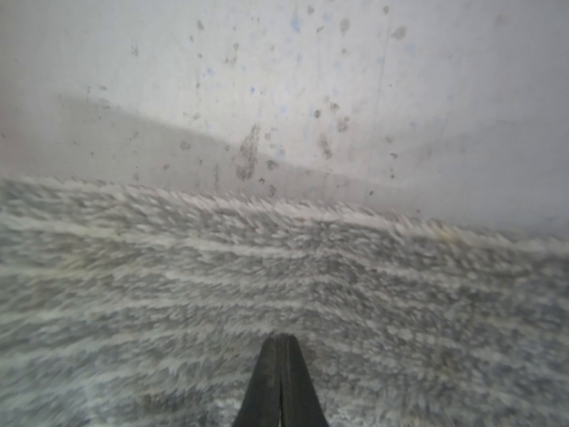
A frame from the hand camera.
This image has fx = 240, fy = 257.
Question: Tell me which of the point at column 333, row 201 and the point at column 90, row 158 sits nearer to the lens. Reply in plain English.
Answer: In the depth comparison of the point at column 333, row 201 and the point at column 90, row 158, the closer one is the point at column 333, row 201.

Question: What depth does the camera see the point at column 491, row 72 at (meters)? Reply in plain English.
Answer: The picture puts the point at column 491, row 72 at a depth of 0.07 metres.

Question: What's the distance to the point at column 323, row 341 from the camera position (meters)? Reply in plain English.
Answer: The depth at the point at column 323, row 341 is 0.08 metres.

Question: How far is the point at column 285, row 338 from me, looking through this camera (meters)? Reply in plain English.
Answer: The estimated depth of the point at column 285, row 338 from the camera is 0.09 metres.

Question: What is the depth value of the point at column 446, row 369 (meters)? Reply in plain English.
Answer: From the viewpoint of this photo, the point at column 446, row 369 is 0.08 metres away.

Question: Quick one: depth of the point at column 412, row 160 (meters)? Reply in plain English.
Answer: Seen from the camera, the point at column 412, row 160 lies at a depth of 0.08 metres.

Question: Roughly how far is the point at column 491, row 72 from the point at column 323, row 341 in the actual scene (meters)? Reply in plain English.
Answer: The 3D distance between the point at column 491, row 72 and the point at column 323, row 341 comes to 0.09 metres.

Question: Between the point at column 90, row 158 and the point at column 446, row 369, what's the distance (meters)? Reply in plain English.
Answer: The 3D distance between the point at column 90, row 158 and the point at column 446, row 369 comes to 0.17 metres.

